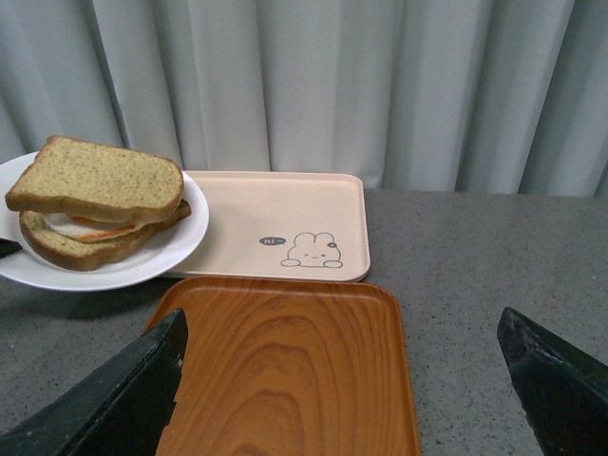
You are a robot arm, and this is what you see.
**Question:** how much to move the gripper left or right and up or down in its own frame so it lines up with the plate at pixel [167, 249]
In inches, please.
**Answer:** left 6.2 inches, down 6.0 inches

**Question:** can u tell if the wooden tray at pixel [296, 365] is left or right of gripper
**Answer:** left

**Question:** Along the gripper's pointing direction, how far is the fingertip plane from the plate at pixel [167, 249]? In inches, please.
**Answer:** 10.6 inches

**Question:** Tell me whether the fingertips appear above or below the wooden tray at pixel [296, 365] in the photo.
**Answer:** above

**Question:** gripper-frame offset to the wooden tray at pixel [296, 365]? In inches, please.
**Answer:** left 0.6 inches, down 7.3 inches, forward 5.6 inches

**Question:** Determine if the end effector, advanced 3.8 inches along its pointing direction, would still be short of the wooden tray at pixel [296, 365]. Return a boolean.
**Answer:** true

